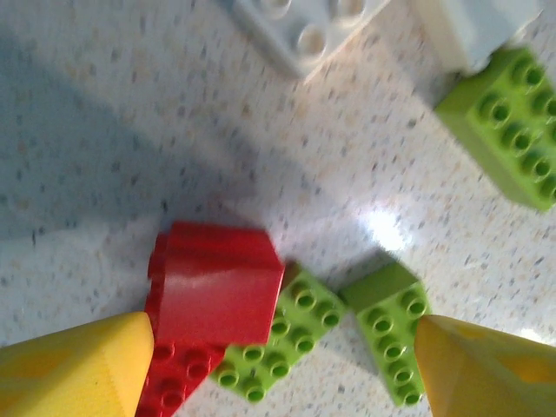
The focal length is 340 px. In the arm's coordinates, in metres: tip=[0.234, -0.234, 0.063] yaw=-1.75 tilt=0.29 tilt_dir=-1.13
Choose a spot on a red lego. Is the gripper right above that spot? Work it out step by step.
Red lego: pixel (217, 291)
Going straight down, the gripper lands at: (267, 292)
Offset right in the image: about -0.017 m
Offset up in the image: about 0.002 m
Image right, in the arm's axes = (cos(yaw), sin(yaw)) = (cos(-1.75), sin(-1.75)) = (-0.178, -0.984)
Image up, in the arm's axes = (-sin(yaw), cos(yaw)) = (0.984, -0.178)
Move = offset right * image right + offset up * image up = -0.017 * (-0.178, -0.984) + 0.002 * (0.984, -0.178) = (0.005, 0.016) m
New position = tip + move = (0.234, -0.234) + (0.005, 0.016) = (0.239, -0.218) m
Distance to move = sqrt(0.005^2 + 0.016^2) = 0.017 m
Lined up (within 0.02 m)? 0.017 < 0.02, so yes
